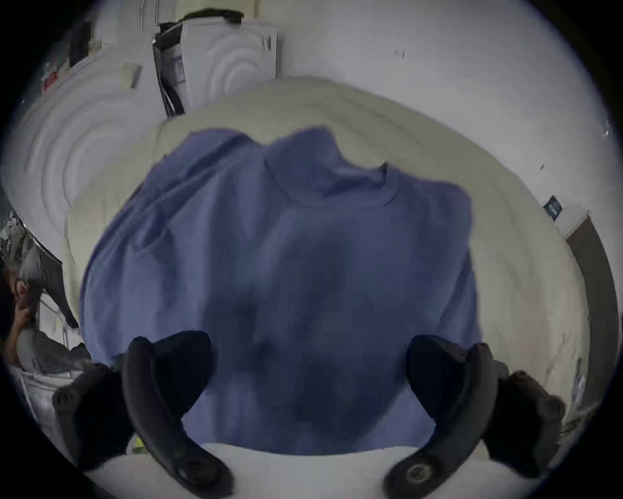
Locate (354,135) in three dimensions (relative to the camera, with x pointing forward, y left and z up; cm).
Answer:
(23.2, -6.2, 16.8)

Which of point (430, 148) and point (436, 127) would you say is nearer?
point (430, 148)

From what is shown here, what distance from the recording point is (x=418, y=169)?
0.208m

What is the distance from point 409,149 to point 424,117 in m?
0.410

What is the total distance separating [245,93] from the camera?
0.335 m

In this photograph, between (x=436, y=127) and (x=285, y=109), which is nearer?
(x=285, y=109)

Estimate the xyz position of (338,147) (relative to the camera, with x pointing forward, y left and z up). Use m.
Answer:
(0.205, -0.034, 0.128)

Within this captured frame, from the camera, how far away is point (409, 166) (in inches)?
8.18

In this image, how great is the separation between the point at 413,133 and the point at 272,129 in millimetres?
279

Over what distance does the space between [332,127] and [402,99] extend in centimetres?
78.2

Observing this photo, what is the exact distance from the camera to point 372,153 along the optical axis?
211 mm

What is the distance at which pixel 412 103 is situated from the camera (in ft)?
2.014

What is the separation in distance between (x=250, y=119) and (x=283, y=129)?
7.9cm

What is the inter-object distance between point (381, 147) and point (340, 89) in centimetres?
39.7

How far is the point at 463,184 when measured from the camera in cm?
21.7

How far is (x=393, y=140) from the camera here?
0.802 feet

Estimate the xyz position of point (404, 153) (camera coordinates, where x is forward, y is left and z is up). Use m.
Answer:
(0.225, -0.136, 0.142)

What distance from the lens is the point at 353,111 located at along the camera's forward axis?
29.4cm

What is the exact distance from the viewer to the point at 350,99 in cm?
34.9

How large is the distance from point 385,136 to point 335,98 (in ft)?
0.674
